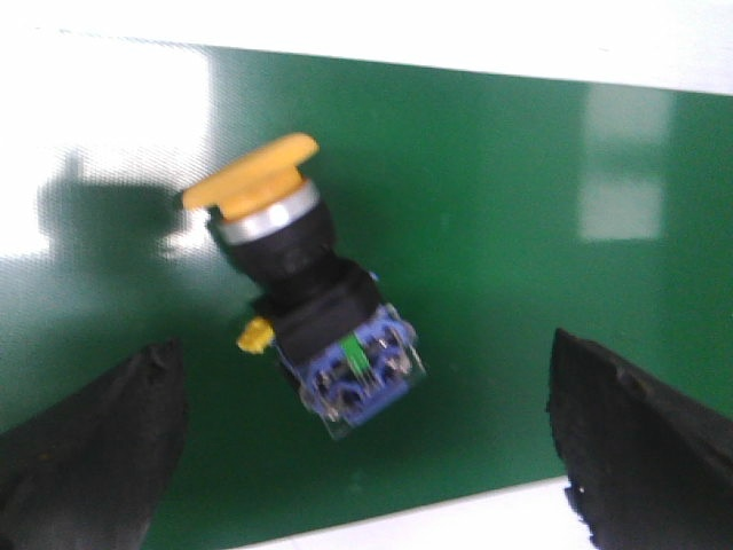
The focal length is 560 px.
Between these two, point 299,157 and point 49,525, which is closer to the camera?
point 49,525

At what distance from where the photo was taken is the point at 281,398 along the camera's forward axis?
18.2cm

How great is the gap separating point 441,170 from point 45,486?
6.19 inches

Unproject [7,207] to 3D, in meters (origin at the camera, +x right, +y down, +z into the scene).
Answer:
(-0.095, -0.011, 0.150)

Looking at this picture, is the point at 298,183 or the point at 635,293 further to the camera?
the point at 635,293

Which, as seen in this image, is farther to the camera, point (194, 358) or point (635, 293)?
point (635, 293)

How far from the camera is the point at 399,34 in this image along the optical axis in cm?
20.2

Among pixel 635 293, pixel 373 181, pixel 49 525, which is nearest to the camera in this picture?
pixel 49 525

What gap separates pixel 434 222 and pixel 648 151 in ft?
0.339

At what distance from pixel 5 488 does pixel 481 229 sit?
0.554ft

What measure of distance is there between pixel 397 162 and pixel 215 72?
64 millimetres

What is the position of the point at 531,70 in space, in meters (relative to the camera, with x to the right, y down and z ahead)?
(0.065, -0.071, 0.223)

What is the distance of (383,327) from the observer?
6.62 inches

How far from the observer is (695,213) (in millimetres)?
245

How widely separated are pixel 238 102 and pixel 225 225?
0.130 ft

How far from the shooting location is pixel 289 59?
17.8cm

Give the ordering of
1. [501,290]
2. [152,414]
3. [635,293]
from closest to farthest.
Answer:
[152,414] → [501,290] → [635,293]

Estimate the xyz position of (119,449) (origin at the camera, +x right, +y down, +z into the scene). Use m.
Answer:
(-0.035, 0.028, 0.080)

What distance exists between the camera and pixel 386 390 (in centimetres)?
16.8

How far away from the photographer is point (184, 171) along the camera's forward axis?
0.544ft

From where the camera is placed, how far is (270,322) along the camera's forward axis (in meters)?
0.161

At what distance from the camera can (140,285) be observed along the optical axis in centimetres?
16.3

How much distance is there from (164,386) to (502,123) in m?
0.156
